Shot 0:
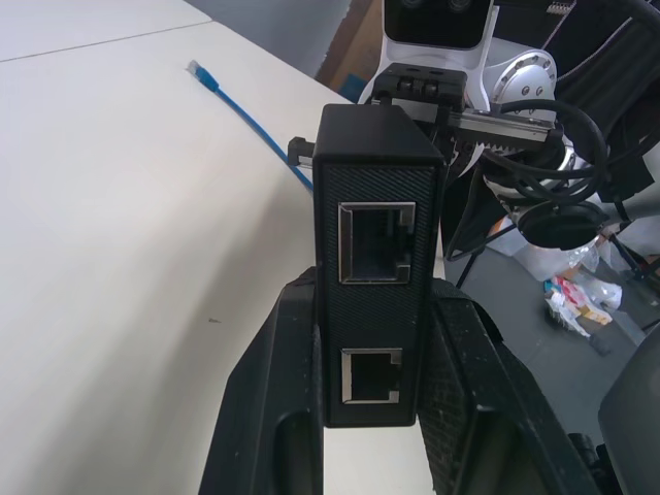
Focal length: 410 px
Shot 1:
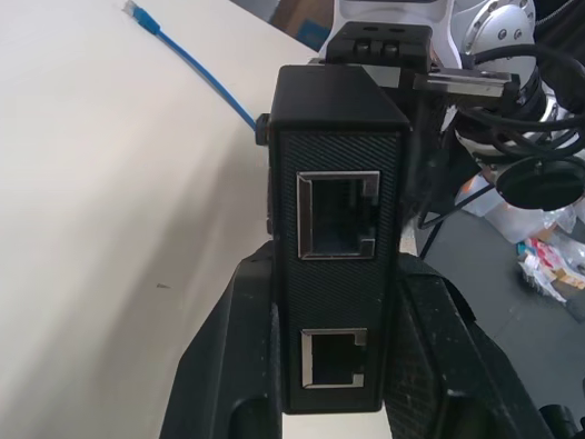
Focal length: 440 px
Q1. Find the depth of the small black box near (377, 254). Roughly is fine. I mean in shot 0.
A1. 7 cm

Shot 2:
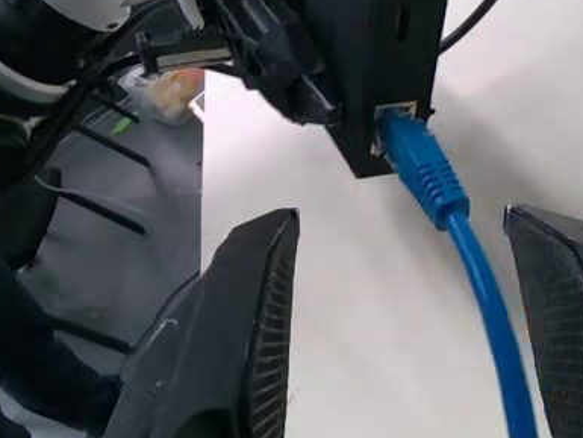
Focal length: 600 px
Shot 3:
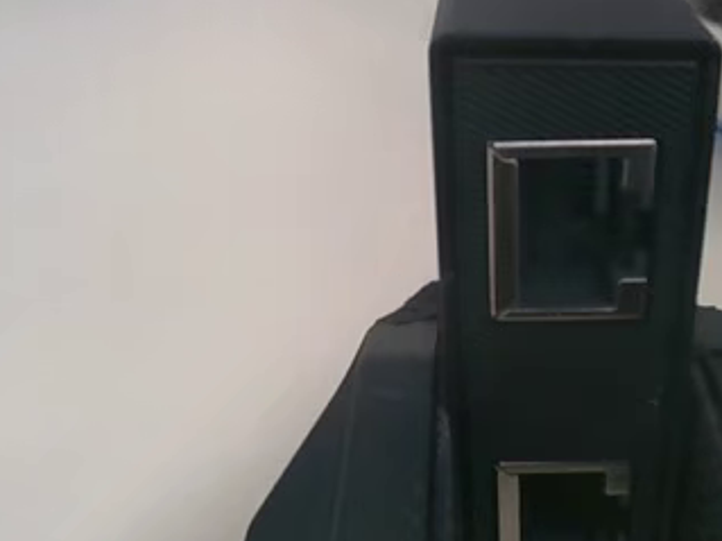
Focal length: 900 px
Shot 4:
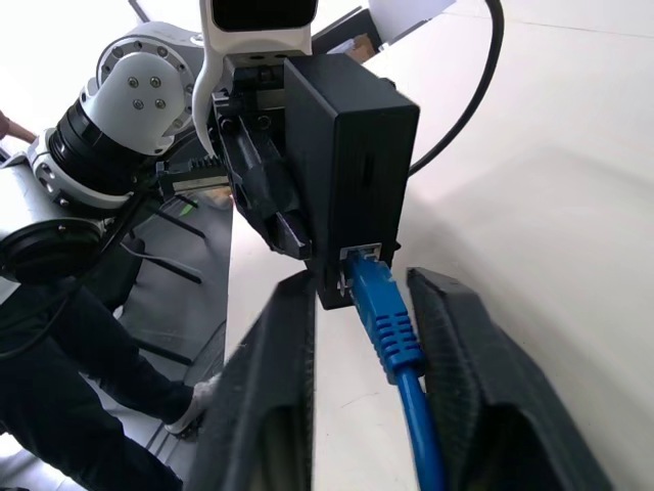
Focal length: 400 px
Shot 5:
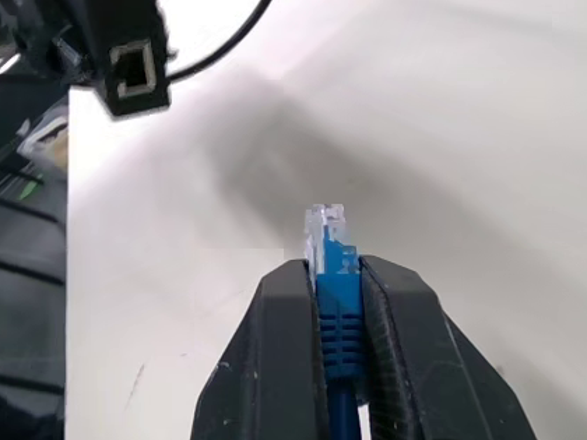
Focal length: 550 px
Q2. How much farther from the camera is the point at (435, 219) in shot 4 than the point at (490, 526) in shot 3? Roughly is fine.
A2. 20 cm

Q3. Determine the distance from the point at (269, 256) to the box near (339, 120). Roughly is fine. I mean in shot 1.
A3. 3 cm

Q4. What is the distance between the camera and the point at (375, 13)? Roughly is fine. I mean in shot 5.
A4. 32 cm

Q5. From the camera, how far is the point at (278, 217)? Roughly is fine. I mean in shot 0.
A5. 32 cm

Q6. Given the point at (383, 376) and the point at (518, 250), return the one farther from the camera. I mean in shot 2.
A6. the point at (383, 376)

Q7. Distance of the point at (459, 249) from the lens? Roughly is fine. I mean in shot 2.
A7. 11 cm

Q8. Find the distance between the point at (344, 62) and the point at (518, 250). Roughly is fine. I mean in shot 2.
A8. 7 cm

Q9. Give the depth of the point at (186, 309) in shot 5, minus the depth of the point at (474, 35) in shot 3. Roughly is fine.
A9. 18 cm

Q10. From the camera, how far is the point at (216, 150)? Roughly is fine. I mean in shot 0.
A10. 34 cm

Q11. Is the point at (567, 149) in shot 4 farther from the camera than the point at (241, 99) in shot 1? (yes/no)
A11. no

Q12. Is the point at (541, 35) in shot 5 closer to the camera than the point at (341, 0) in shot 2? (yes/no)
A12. no

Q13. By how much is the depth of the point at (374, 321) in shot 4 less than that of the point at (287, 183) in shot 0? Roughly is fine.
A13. 27 cm

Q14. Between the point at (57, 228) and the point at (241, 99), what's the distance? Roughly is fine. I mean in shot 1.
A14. 24 cm

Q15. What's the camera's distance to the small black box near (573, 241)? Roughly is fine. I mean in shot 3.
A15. 7 cm

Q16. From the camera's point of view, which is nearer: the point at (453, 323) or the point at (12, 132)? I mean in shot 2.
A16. the point at (453, 323)

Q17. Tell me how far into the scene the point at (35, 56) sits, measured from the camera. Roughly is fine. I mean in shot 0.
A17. 31 cm

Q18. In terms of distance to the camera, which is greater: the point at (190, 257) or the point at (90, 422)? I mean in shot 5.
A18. the point at (190, 257)

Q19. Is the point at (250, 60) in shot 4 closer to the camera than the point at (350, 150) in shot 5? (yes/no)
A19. yes

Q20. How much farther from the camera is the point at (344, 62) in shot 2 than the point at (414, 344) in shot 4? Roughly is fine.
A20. 7 cm

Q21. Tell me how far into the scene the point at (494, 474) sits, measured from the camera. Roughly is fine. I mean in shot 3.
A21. 8 cm

